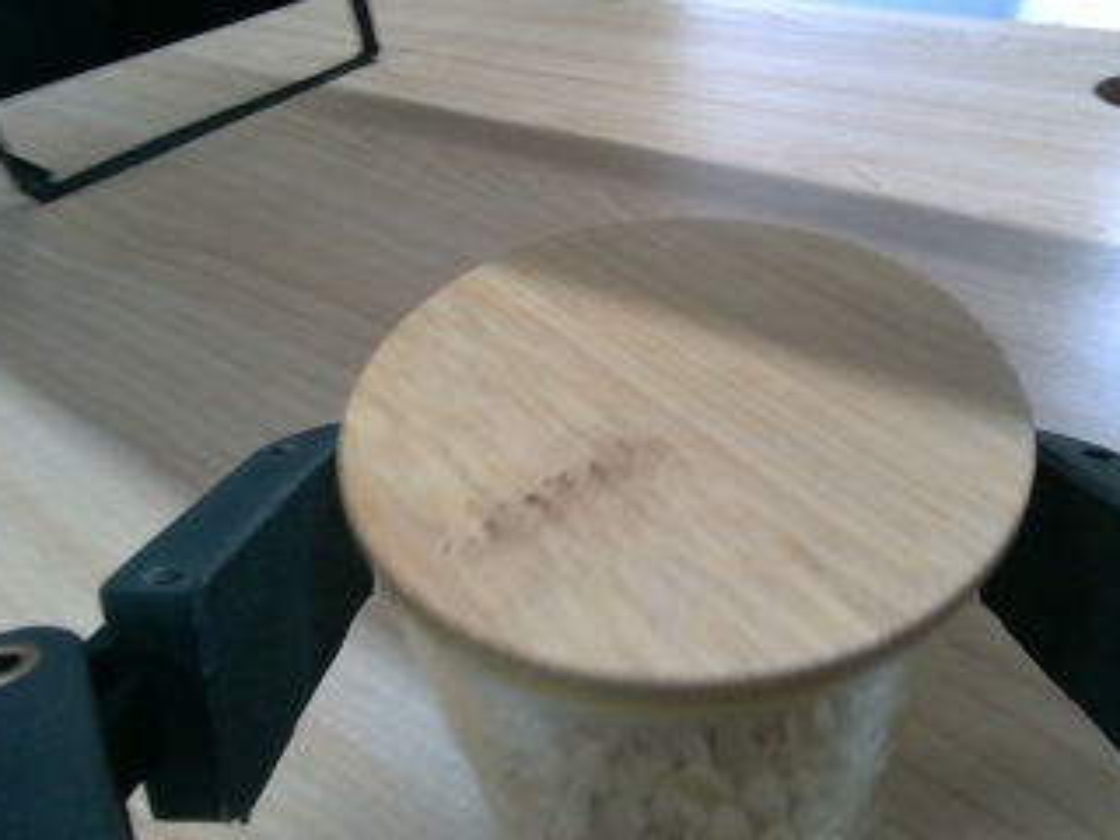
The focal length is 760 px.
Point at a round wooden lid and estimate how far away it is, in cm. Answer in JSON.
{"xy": [687, 442], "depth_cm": 7.2}
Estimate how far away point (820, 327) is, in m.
0.083
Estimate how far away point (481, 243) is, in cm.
26.8
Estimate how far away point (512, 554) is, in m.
0.063
